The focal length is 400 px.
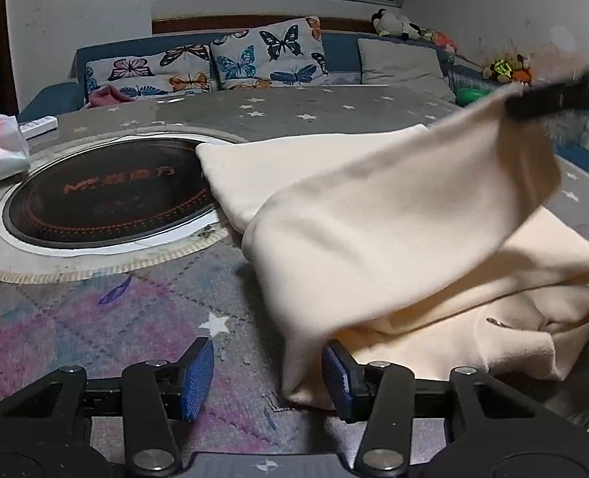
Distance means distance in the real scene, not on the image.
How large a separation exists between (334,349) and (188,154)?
0.328m

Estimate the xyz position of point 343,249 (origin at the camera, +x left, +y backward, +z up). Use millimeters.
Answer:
(-24, -190, -5)

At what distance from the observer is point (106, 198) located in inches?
12.37

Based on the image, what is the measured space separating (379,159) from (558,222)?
18.6cm

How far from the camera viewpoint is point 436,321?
0.183m

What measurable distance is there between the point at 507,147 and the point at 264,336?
0.164m

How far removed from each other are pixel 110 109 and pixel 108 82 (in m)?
1.227

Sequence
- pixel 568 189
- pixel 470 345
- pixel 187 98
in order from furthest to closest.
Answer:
pixel 187 98, pixel 568 189, pixel 470 345

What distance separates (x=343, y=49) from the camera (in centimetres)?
209.0

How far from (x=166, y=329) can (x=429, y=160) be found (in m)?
0.163

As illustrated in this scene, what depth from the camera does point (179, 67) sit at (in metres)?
1.696

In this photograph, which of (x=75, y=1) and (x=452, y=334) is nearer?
(x=452, y=334)

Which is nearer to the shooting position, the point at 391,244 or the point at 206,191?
the point at 391,244

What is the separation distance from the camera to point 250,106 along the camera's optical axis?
569 mm

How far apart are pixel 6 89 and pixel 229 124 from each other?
1.876 metres

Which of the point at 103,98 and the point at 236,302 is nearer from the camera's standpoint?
the point at 236,302

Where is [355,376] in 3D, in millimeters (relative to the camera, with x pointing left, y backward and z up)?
(-18, -107, -39)

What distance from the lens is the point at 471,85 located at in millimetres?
2169

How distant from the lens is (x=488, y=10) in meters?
2.058

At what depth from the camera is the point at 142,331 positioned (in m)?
0.187

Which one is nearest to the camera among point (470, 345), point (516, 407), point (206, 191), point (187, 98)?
point (516, 407)

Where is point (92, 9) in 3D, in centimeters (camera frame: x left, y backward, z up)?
(100.3, -155.2, 118.8)

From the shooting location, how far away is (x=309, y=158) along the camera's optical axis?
14.60 inches
